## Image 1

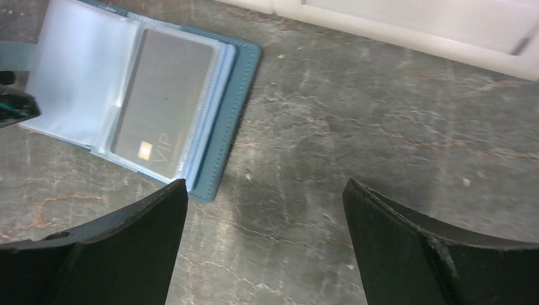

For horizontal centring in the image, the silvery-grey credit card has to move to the right.
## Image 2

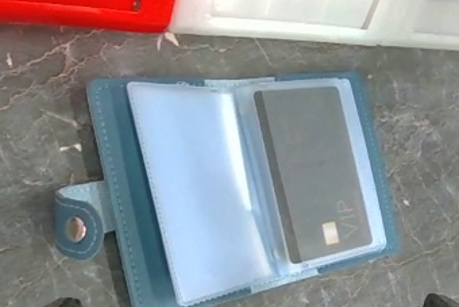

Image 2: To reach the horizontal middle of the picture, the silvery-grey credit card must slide left.
